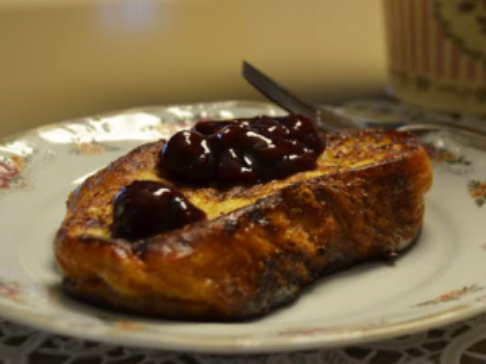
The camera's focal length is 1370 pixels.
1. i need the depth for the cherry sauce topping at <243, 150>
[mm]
426 mm
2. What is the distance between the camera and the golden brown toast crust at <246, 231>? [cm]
39.3 cm
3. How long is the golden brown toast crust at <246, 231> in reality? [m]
0.110 m
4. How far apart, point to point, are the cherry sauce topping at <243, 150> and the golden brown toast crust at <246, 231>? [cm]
4.0 cm
